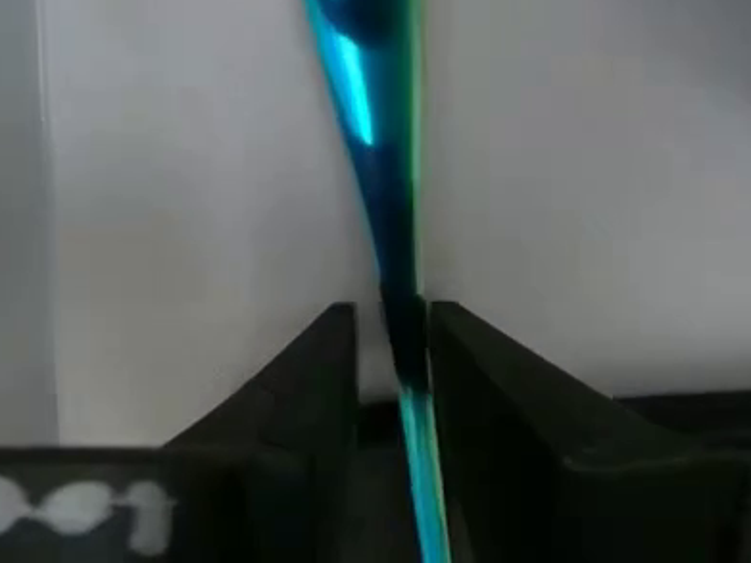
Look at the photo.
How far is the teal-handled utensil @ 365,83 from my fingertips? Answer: 4.3 cm.
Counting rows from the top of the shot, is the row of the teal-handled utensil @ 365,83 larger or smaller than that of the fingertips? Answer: Smaller.
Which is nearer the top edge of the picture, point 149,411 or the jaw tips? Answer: The jaw tips.
